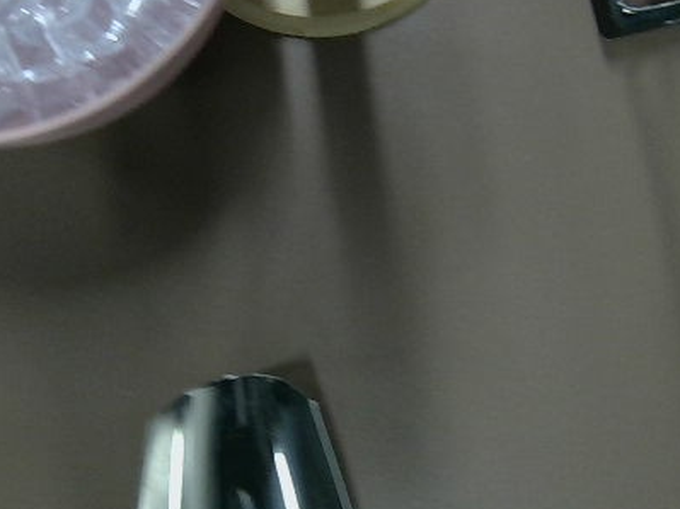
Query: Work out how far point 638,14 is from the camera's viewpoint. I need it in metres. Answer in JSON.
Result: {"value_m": 0.355}
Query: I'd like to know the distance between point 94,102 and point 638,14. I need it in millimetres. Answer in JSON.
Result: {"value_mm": 241}
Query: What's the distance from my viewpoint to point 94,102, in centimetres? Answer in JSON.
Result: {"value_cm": 26.6}
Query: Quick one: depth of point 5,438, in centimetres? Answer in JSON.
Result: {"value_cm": 34.5}
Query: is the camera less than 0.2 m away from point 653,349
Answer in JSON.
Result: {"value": false}
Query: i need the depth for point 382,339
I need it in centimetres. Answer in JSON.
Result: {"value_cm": 35.0}
